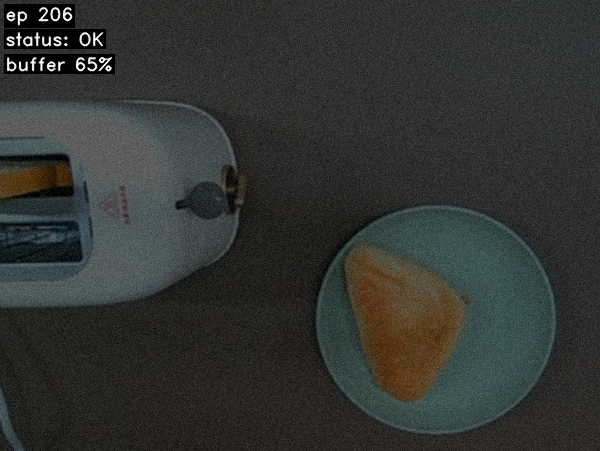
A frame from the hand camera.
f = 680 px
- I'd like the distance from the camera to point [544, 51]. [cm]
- about 52.9 cm
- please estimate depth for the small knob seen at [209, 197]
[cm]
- about 44.9 cm
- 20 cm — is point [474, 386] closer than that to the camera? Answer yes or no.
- no
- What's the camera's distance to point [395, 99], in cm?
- about 55.5 cm
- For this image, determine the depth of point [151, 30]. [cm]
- about 58.3 cm
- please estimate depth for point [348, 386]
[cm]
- about 57.6 cm
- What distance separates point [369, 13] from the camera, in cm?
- about 55.0 cm
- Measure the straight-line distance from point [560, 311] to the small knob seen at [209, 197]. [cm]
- about 31.1 cm
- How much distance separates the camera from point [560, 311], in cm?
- about 55.3 cm
